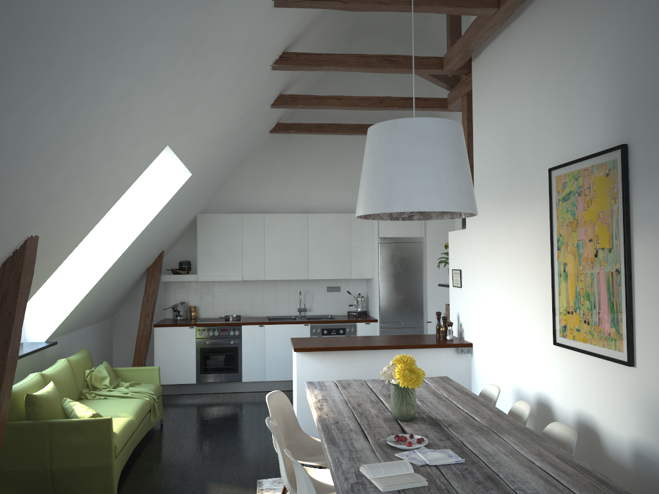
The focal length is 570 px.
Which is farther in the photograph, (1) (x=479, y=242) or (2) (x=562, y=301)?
(1) (x=479, y=242)

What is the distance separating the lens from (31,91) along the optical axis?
7.32ft

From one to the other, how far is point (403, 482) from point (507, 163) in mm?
3008

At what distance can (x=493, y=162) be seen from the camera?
15.9ft

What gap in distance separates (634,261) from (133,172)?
3.24 metres

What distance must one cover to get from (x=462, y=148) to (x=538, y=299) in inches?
59.7

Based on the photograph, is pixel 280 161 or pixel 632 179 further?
pixel 280 161

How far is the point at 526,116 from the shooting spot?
13.9 feet

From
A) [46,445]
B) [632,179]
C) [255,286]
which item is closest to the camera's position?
[632,179]

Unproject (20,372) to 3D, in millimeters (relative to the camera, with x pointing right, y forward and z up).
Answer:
(-2690, 4964, -1089)

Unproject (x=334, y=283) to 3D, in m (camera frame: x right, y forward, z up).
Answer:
(0.07, 8.33, -0.53)

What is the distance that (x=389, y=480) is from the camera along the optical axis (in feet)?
7.60

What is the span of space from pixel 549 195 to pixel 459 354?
205cm

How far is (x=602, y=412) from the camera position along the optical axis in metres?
3.30

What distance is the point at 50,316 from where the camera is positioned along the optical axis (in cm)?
553

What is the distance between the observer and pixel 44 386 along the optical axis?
14.9 feet

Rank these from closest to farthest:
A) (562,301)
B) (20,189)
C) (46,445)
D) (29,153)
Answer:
(29,153), (20,189), (562,301), (46,445)

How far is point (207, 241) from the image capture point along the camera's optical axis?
303 inches

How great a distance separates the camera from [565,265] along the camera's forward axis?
143 inches

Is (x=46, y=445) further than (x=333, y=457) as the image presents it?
Yes

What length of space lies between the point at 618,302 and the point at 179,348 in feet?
18.3

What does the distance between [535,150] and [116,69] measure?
2850 mm

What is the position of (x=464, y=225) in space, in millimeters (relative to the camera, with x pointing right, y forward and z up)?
(1330, 5602, 212)
